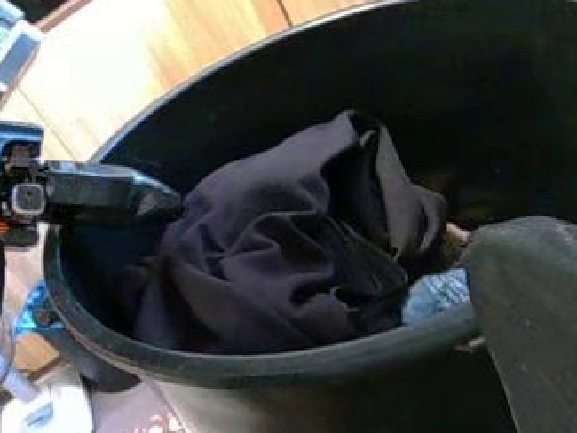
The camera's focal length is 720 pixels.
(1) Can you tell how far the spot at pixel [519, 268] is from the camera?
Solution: 9.3 cm
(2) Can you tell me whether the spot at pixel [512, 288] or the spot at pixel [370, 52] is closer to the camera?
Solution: the spot at pixel [512, 288]
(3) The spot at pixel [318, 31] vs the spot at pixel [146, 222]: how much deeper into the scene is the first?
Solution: 11.1 cm
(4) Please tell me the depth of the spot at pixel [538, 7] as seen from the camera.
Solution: 39.7 cm
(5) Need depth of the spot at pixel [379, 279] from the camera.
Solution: 41.3 cm
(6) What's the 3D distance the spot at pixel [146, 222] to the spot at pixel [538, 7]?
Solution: 23.3 cm
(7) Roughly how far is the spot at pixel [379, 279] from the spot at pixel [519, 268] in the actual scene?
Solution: 32.2 cm
